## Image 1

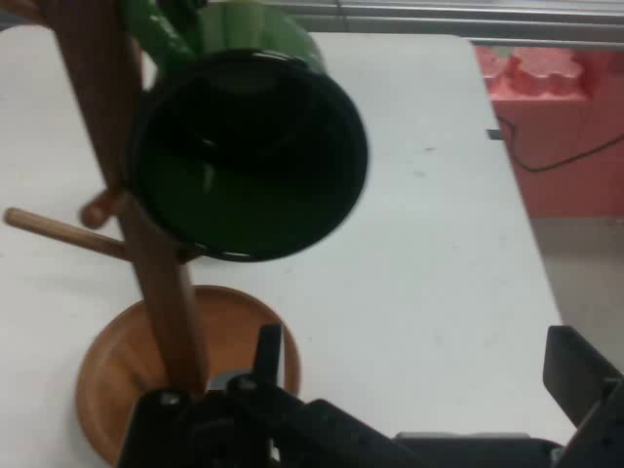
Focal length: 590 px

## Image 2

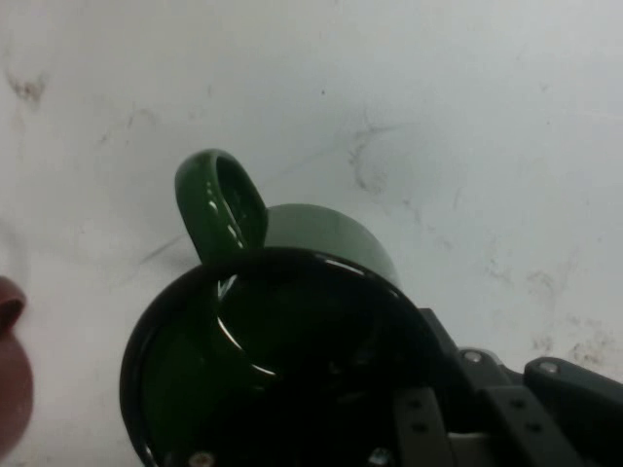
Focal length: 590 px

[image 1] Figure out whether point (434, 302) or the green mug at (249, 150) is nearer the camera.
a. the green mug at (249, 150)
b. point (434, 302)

a

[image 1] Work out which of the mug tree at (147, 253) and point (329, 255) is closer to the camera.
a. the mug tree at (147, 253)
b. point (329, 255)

a

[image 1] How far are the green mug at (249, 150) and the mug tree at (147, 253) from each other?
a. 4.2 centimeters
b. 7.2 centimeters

b

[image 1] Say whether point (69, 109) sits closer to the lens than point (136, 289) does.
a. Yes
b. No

b

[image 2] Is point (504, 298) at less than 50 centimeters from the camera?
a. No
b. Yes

b

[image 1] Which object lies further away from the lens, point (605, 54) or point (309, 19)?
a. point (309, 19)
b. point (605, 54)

b

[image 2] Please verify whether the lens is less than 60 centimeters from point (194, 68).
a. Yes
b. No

a

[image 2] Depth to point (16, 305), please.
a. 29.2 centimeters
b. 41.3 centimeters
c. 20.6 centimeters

a

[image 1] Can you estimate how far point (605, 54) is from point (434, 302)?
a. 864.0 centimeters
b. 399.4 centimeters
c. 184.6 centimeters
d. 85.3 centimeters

d

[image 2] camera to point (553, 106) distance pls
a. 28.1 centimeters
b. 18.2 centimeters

a

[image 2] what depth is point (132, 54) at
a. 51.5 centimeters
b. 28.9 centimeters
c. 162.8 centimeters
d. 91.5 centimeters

b

